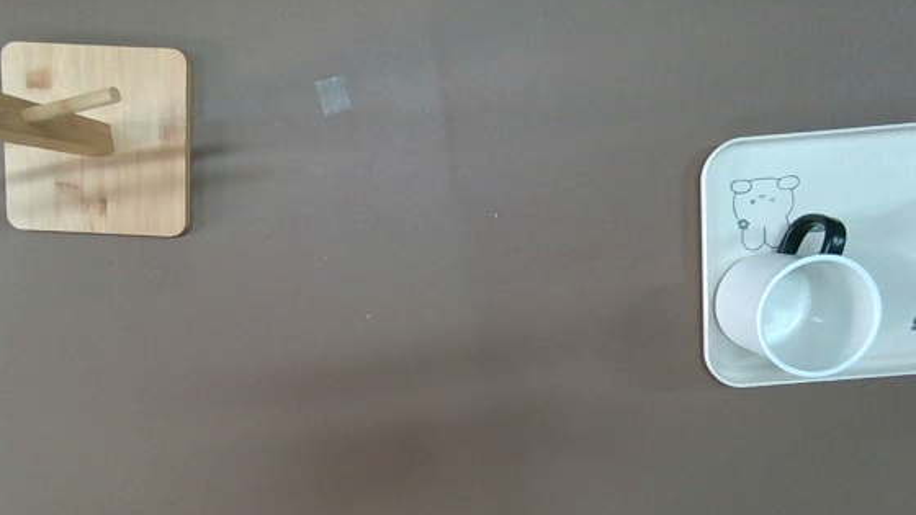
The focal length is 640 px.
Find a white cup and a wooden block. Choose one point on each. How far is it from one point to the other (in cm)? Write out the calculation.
White cup: pixel (808, 313), depth ≈ 56.3 cm
Wooden block: pixel (128, 190), depth ≈ 56.0 cm
Gap in the image plane ≈ 61.7 cm
Depth gap = 56.3 − 56.0 = 0.3 cm
Distance = √(gap in the image plane² + depth gap²) = √(61.7² + 0.3²) = 61.7 cm
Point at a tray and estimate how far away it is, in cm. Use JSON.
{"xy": [848, 174], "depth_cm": 54.4}
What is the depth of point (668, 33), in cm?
53.4
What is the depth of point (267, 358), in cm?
58.2
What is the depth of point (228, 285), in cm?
57.5
